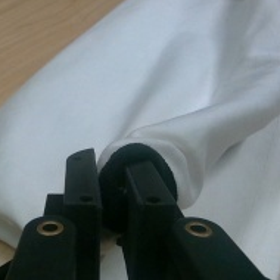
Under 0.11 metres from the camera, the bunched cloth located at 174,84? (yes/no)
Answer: No.
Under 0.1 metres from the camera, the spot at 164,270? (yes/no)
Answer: Yes.
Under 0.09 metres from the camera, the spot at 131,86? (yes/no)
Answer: No.
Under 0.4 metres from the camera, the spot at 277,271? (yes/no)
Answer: Yes.
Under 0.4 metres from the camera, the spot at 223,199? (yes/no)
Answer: Yes.
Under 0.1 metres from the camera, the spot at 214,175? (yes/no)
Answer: No.
